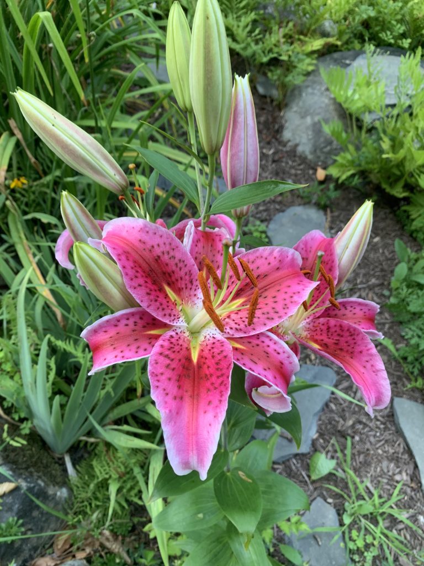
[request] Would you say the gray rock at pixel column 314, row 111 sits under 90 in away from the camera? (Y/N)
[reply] Y
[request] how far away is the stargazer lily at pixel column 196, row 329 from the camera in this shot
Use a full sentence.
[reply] The stargazer lily at pixel column 196, row 329 has a depth from the camera of 18.6 in.
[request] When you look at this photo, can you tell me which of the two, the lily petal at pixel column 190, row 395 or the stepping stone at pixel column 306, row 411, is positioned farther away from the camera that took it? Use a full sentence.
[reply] Depth comparison of the lily petal at pixel column 190, row 395 and the stepping stone at pixel column 306, row 411: the farther is the stepping stone.
